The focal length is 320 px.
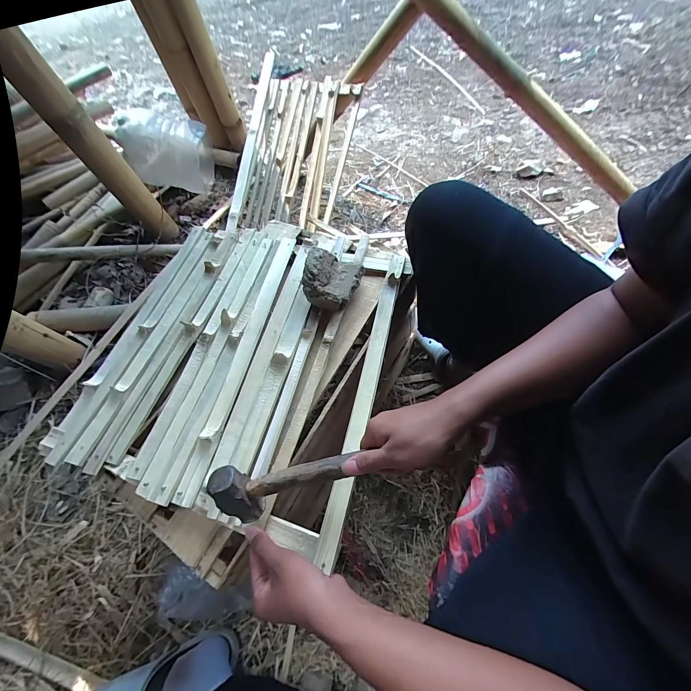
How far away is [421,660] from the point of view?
289 mm

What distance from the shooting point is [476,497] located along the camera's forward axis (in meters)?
0.48

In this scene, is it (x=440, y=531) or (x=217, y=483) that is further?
(x=440, y=531)

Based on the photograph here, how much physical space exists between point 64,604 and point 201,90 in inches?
57.29

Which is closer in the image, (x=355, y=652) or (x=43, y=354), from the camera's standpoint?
(x=355, y=652)

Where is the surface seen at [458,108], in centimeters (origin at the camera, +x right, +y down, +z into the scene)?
(50.5, -105.8, 142.3)

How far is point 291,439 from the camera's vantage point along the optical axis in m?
0.45

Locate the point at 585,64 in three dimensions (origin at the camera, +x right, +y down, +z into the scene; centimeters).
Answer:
(111.9, -131.0, 148.7)

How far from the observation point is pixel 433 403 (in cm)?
35.3

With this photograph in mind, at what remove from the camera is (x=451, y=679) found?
27.6 cm

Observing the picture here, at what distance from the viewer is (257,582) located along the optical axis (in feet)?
1.22

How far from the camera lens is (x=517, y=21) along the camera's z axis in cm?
174.3

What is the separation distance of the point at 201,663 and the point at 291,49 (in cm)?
268.8

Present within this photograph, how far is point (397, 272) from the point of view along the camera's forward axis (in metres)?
0.56

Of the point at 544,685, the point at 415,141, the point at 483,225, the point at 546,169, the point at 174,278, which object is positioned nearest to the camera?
the point at 544,685

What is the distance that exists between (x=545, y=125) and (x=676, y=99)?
110.3 cm

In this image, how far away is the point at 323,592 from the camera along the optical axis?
1.104 ft

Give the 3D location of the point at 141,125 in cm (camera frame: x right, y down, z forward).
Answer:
(-68.7, -74.0, 107.3)

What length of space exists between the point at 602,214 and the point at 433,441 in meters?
1.19

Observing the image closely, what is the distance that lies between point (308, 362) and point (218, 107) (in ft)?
3.71

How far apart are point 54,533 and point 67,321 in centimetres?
55.5

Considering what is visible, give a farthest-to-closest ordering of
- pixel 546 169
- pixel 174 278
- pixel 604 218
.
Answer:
1. pixel 546 169
2. pixel 604 218
3. pixel 174 278

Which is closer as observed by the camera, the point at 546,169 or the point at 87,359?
the point at 87,359
